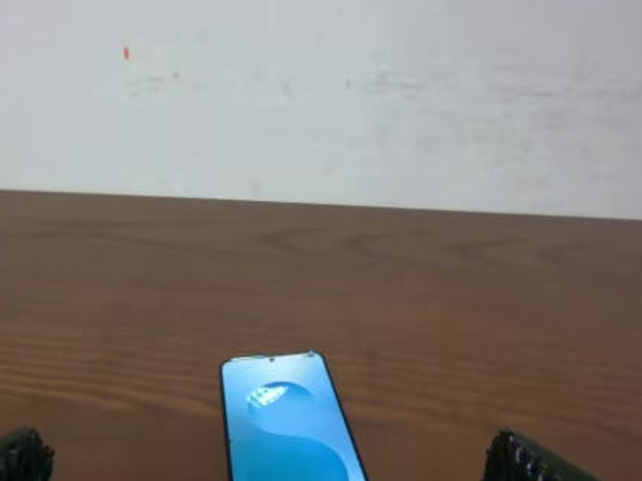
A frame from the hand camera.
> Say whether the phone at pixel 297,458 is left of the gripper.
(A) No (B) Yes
A
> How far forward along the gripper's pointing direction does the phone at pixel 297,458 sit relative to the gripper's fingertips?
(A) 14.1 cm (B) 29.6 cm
A
